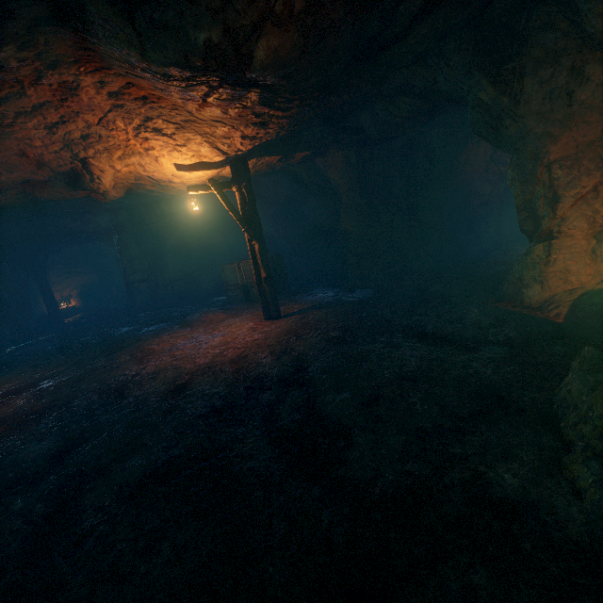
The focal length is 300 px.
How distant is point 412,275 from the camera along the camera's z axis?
1034 centimetres

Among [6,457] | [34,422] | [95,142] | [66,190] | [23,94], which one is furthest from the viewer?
[66,190]

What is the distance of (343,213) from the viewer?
11.1 metres

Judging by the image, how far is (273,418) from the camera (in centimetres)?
433

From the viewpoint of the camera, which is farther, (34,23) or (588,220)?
(588,220)

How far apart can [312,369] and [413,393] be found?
6.14ft

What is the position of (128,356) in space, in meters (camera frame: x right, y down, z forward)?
(-4.61, 1.47, 8.03)

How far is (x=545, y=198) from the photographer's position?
18.2 feet

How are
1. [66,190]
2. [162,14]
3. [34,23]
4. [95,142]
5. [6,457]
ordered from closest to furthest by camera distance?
[162,14] < [34,23] < [6,457] < [95,142] < [66,190]

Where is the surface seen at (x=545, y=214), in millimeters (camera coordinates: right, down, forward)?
(4527, -1614, 5582)

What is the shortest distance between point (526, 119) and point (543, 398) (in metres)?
4.91

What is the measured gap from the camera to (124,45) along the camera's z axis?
3361 millimetres

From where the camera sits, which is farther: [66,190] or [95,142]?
[66,190]

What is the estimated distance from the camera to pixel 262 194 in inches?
570

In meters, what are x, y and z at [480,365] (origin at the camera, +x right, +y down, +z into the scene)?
(2.59, 0.92, 4.38)

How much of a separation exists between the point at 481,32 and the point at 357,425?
6.51m

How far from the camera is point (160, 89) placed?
4.86 meters

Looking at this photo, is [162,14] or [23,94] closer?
[162,14]

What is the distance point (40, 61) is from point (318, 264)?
11.3 metres

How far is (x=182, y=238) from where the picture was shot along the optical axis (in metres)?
16.2

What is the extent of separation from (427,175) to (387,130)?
4.28m

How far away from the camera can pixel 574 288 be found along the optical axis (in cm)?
538

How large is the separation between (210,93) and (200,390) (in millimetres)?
4864
